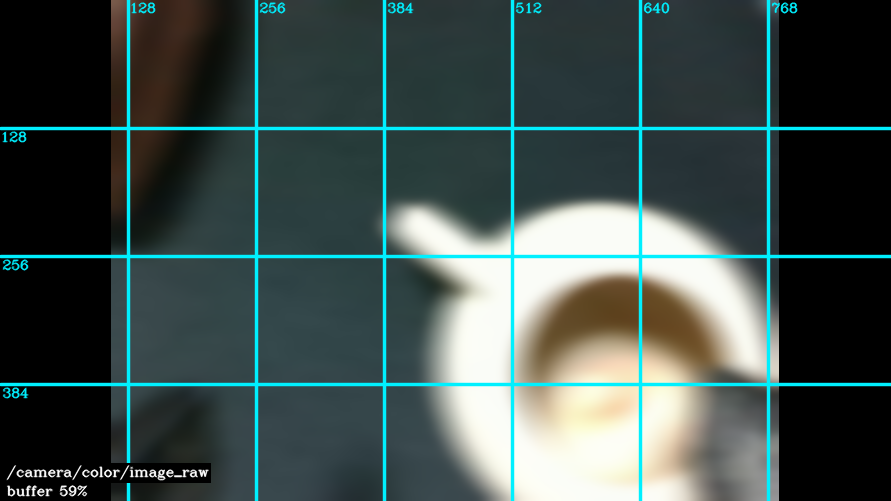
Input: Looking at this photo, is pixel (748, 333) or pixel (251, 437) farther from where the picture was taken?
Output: pixel (251, 437)
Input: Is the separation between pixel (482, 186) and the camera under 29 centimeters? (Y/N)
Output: Y
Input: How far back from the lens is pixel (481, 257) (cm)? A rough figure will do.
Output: 13 centimeters
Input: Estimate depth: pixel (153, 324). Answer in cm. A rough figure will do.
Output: 20 centimeters
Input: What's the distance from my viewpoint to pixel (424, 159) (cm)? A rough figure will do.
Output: 21 centimeters
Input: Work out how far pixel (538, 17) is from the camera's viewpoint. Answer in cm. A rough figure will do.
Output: 21 centimeters
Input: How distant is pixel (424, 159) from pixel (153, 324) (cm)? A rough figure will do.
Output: 12 centimeters
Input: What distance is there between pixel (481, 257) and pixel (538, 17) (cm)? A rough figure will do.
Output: 12 centimeters
